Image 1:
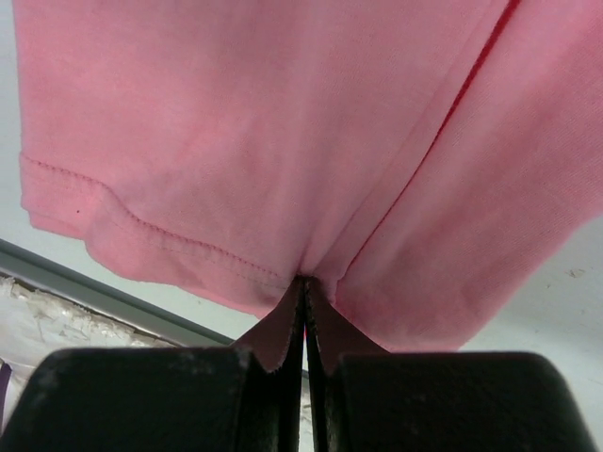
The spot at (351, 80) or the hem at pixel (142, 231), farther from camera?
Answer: the hem at pixel (142, 231)
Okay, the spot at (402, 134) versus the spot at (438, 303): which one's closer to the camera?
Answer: the spot at (402, 134)
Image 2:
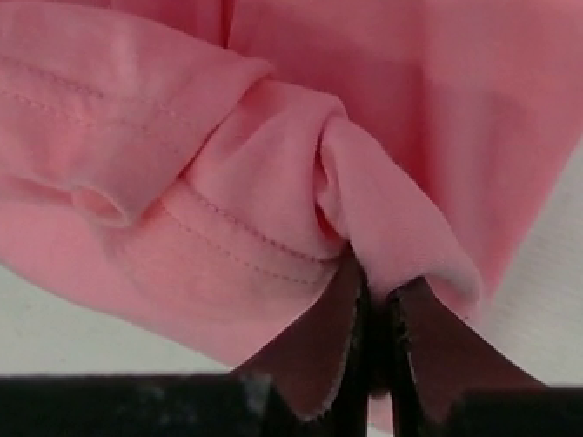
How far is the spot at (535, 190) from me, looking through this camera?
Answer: around 190 millimeters
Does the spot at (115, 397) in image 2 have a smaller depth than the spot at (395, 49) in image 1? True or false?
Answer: true
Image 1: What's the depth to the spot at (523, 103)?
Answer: around 94 millimeters
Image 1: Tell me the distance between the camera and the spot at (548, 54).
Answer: around 87 millimeters
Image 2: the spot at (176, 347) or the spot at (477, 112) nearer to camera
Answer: the spot at (477, 112)
